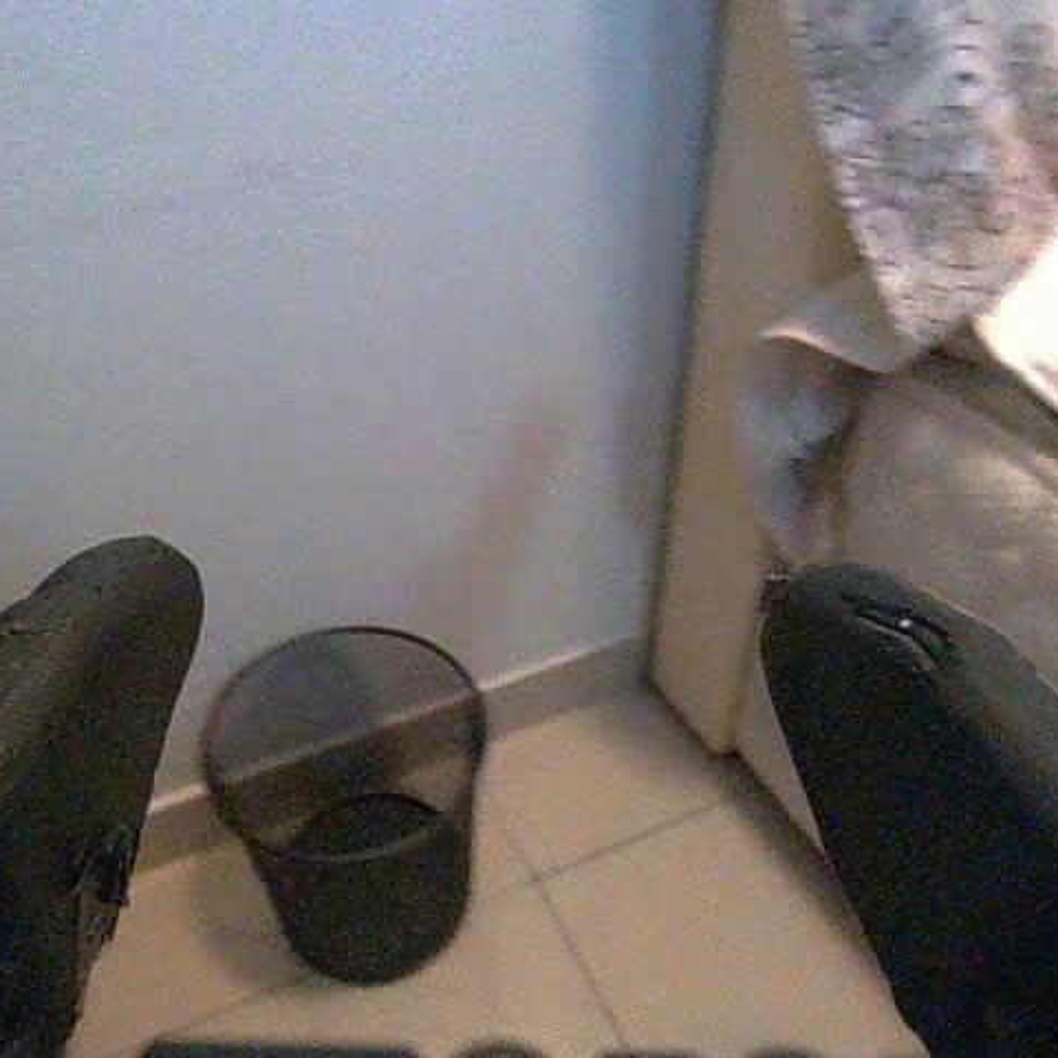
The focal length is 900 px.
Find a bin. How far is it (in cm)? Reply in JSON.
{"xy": [344, 794], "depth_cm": 95.2}
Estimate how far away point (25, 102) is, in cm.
55.6
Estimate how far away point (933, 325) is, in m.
0.535
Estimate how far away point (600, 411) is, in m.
0.838
